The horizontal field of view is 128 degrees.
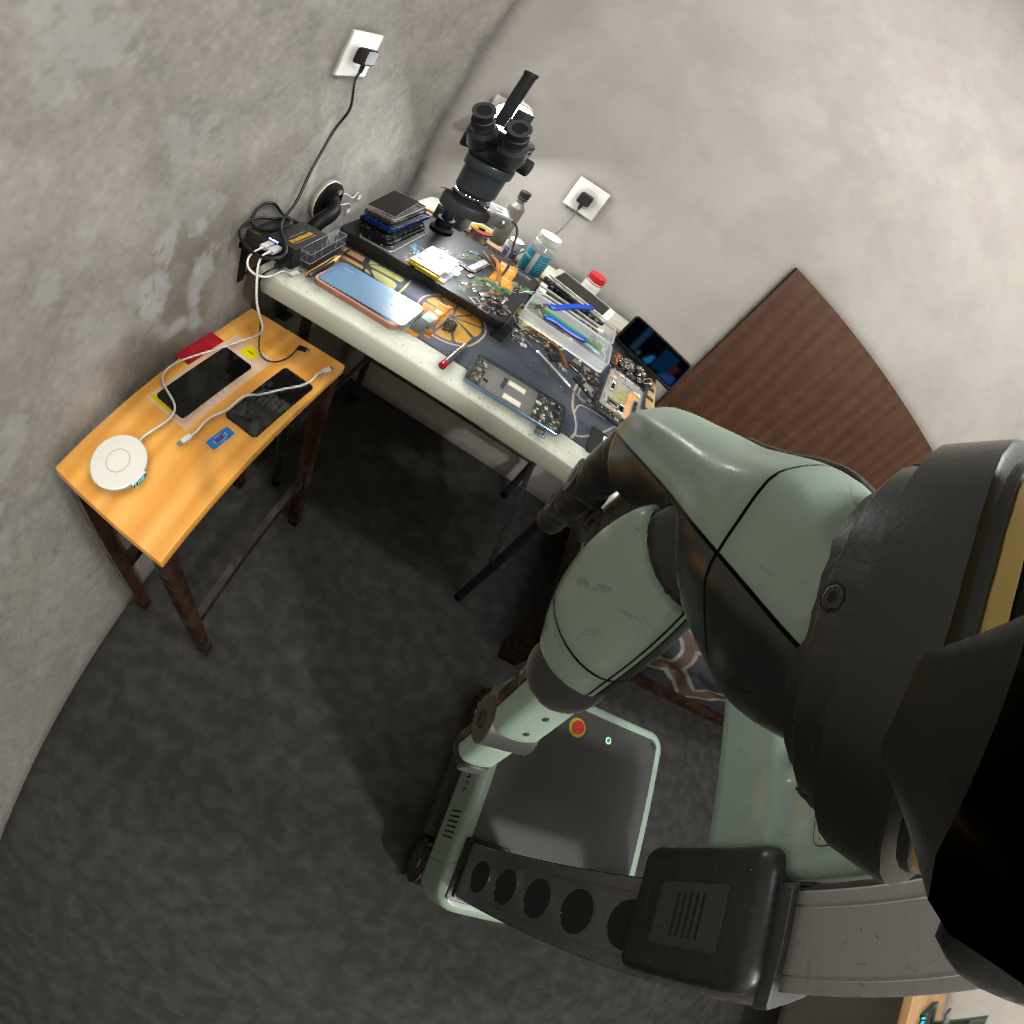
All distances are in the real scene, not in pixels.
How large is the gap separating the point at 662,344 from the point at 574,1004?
178.0 centimetres

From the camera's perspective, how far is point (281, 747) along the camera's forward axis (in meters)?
0.861

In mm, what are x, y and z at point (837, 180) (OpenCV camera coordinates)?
(738, -751, 653)

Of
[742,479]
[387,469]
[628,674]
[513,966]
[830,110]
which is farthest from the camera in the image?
[387,469]

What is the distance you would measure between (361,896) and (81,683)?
0.810 meters

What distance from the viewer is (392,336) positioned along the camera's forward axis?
61.3 centimetres

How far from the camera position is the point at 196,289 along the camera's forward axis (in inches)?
21.31

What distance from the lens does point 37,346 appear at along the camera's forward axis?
294 millimetres

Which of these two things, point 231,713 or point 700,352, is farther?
point 700,352

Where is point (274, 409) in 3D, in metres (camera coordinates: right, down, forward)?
(-0.370, -0.160, 0.635)

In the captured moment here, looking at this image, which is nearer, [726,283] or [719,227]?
[719,227]

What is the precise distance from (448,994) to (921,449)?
1996 mm

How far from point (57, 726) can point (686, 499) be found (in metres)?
1.259

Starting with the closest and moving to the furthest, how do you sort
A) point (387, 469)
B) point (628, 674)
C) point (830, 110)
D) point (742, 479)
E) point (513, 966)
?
point (742, 479) < point (628, 674) < point (830, 110) < point (513, 966) < point (387, 469)

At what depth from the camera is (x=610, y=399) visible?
773mm

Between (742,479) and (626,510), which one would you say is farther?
(626,510)

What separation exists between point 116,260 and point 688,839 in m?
2.002

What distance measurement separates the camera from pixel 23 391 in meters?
0.301

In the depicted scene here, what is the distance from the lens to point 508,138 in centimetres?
46.3

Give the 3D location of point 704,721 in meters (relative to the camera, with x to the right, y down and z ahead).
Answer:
(0.738, 0.803, 1.522)

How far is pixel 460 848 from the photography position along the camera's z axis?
715 mm

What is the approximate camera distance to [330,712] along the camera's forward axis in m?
0.964

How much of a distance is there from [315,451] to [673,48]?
1210 mm
